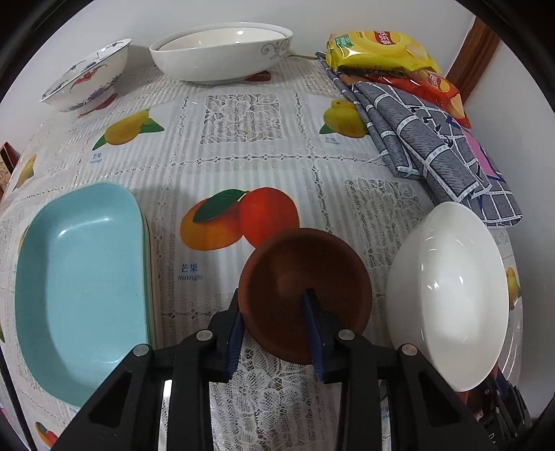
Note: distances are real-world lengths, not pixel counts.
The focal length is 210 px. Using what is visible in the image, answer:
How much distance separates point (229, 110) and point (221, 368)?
0.219 m

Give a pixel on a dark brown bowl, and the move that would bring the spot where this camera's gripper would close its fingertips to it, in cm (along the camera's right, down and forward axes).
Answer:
(305, 277), offset (1.8, -1.4, -1.2)

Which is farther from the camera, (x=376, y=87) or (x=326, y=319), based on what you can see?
(x=376, y=87)

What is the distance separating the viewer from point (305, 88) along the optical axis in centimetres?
22.6

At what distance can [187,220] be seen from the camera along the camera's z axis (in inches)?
5.60

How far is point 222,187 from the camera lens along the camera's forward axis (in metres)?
0.155

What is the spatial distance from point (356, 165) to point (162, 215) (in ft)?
0.559

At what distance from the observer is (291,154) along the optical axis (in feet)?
0.571

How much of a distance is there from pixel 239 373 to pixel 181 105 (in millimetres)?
252

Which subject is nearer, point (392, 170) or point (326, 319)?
point (326, 319)

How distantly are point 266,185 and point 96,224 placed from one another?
0.136 metres

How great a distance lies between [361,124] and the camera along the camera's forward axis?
0.206m

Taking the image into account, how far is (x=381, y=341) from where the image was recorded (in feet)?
0.408

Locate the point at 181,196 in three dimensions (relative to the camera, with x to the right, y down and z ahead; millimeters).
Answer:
(-70, -34, 149)

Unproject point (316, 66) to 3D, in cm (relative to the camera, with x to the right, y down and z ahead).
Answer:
(7.2, -30.1, 27.0)

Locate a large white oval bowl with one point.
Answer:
[222,51]

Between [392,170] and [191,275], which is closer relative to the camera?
[191,275]

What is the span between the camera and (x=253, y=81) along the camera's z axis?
22.2cm

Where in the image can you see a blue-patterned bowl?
(86, 80)

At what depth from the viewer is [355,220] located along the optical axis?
0.513 ft
